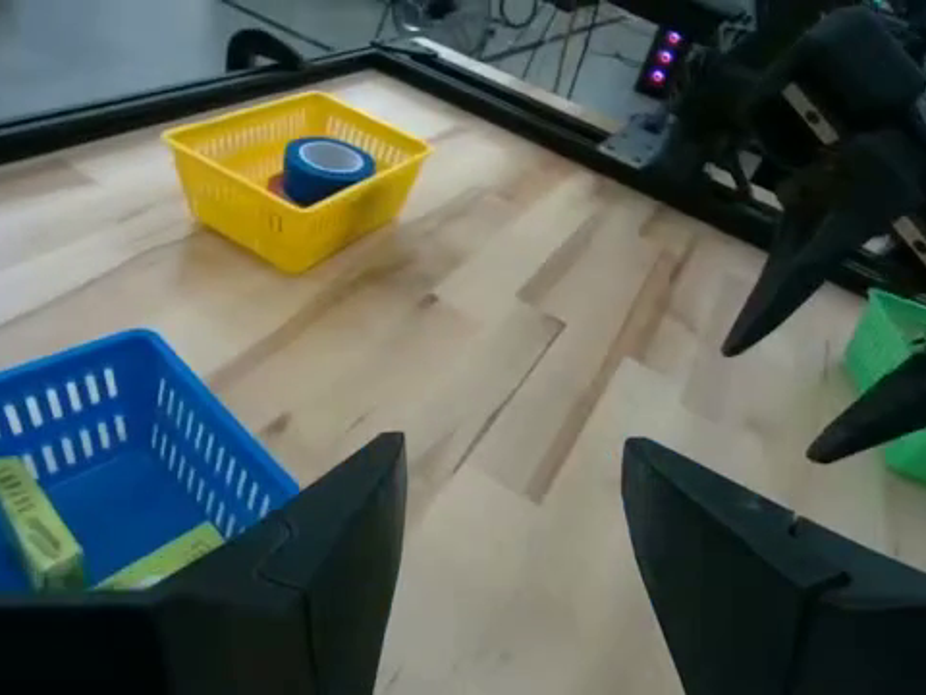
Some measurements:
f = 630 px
Would an arrow drawn from the gripper pointing toward the yellow-green stapler aim to the right or left?
=> left
If arms enter from the left and right edges of the photo and the nearer arm always does the grasp, should the left arm take the blue tape roll?
=> yes
Which way would you flick the blue tape roll, right or left from the camera's view, to widen its gap to the yellow-green stapler?
=> right
First claim: the blue tape roll is closer to the camera than the yellow-green stapler. Second claim: the yellow-green stapler is closer to the camera than the blue tape roll. Which should be rejected, the first claim or the second claim?
=> the first claim
If the only one of the yellow-green stapler and the blue tape roll left unmoved is the one nearest the lens, is the blue tape roll left unmoved?
=> no
